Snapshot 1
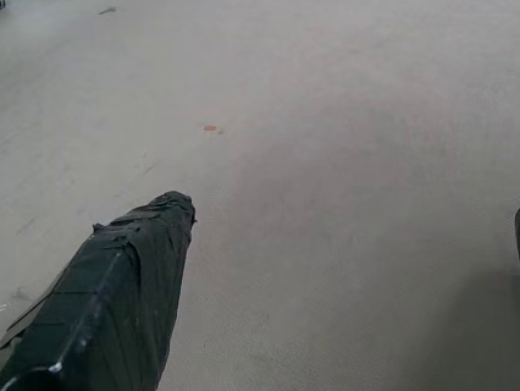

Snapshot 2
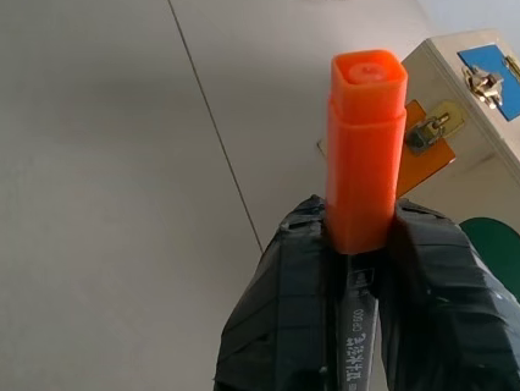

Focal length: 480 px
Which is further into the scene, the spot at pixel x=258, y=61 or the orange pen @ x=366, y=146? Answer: The spot at pixel x=258, y=61, it's more distant.
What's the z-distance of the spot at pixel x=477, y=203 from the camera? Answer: That's 29.6 cm.
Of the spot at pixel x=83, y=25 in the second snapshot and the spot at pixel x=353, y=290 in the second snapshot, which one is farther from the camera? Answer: The spot at pixel x=83, y=25 in the second snapshot is further away.
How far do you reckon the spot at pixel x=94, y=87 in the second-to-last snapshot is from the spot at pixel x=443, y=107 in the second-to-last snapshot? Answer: Approximately 12.8 cm.
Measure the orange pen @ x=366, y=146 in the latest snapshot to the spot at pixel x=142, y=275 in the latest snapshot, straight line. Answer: Straight line: 22.0 cm.
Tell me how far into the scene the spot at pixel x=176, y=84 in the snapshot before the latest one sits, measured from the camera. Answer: The camera is 17.6 cm from the spot at pixel x=176, y=84 in the snapshot before the latest one.
